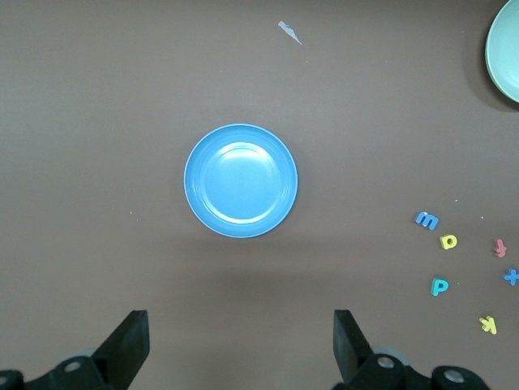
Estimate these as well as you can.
the blue plate at 240,174 measured width (cm) = 20
the blue plate at 240,174 camera distance (cm) = 56
